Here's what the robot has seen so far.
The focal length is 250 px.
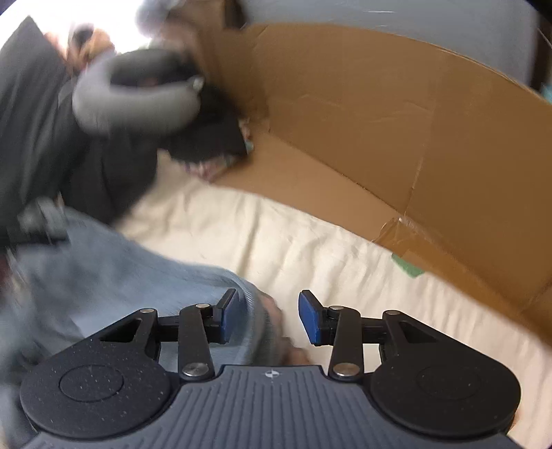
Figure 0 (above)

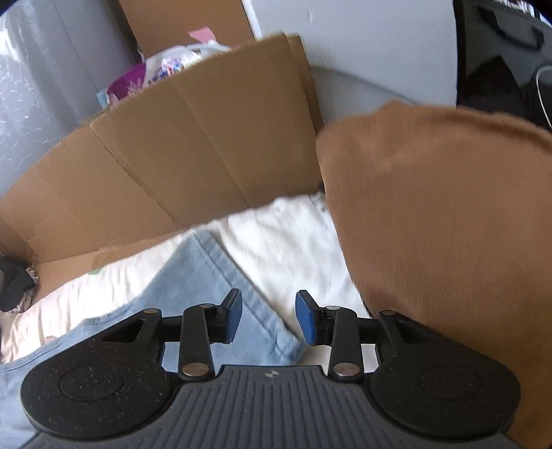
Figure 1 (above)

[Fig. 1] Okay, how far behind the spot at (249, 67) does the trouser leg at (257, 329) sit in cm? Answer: Around 5.3 centimetres deeper.
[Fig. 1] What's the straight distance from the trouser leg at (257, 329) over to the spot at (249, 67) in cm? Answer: It comes to 25.4 centimetres.
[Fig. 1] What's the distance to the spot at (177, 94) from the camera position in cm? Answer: Roughly 21.3 centimetres.
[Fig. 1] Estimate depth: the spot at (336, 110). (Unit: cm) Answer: Estimated at 26.2 centimetres.
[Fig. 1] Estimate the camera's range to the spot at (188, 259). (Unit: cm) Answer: Looks like 32.5 centimetres.
